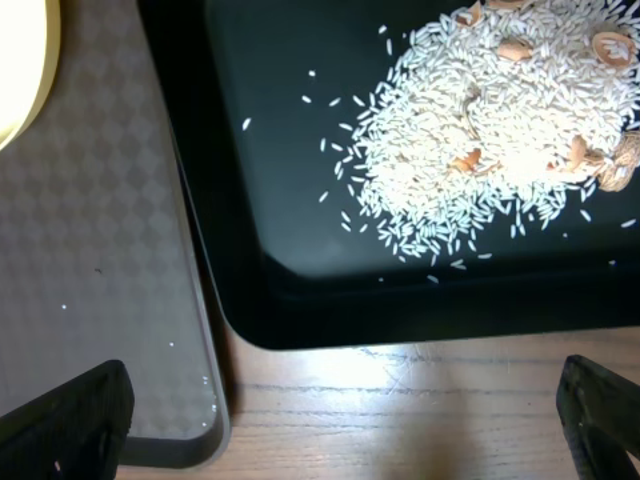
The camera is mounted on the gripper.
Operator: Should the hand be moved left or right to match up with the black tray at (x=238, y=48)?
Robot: left
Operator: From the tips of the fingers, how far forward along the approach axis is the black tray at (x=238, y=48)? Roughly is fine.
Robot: 158 millimeters
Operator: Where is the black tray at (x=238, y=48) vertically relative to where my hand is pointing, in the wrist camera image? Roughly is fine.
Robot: up by 68 millimeters
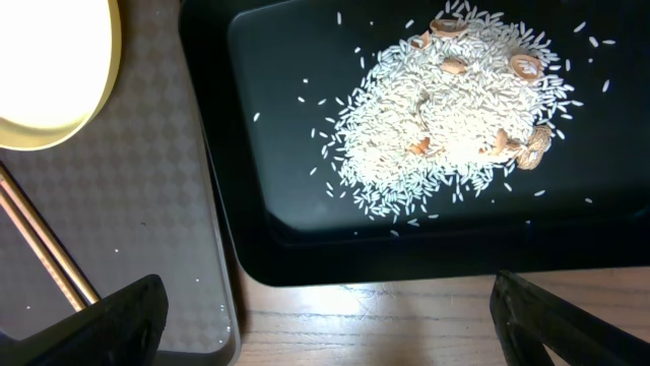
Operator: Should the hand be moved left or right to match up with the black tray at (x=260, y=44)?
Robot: left
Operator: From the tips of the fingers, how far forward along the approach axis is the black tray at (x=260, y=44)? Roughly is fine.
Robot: 161 millimeters
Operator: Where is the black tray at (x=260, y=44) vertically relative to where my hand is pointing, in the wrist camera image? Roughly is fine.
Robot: up by 64 millimeters
